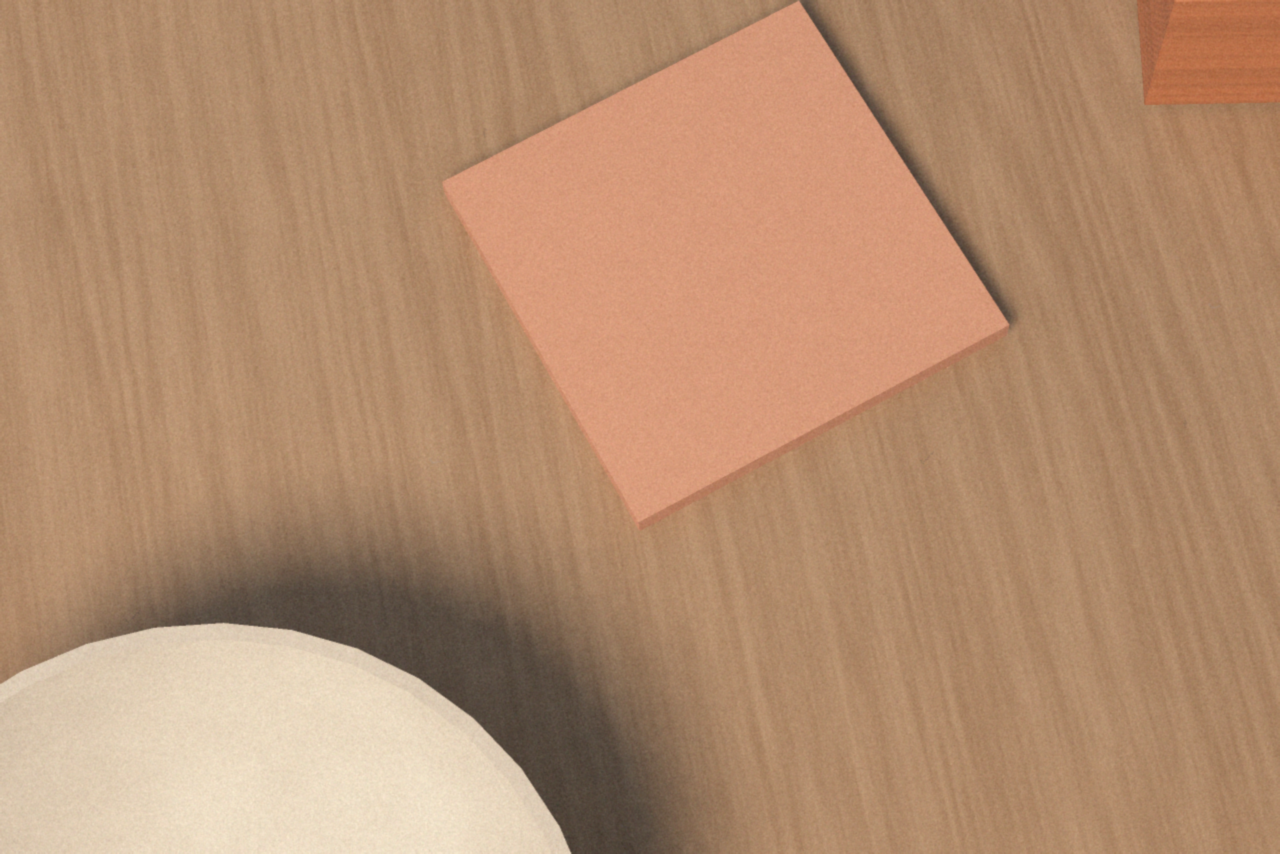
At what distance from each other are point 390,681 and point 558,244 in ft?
0.362

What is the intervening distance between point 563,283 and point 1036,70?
10.9cm

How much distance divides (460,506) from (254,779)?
0.227 ft

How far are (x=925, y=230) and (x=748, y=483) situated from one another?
0.063m

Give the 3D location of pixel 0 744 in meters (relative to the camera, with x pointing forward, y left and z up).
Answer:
(0.485, 0.115, -0.057)

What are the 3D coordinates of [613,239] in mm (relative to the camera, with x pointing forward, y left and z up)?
(546, 5, 38)

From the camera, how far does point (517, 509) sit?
1.747 feet

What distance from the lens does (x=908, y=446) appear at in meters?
0.534

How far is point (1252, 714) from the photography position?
20.17 inches

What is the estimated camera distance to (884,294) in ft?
1.768

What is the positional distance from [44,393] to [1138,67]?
9.22 inches

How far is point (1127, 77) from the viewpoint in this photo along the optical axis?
560 millimetres

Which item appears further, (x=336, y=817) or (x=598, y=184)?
(x=598, y=184)

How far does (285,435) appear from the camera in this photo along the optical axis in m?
0.540

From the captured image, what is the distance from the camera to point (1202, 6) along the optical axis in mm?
517

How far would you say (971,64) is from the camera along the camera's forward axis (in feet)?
1.844

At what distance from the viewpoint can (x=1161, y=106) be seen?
1.827 ft

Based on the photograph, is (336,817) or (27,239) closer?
(336,817)

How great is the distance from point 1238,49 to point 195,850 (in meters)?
0.255

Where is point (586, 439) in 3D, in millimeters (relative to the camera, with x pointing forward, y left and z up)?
(537, 11, -2)
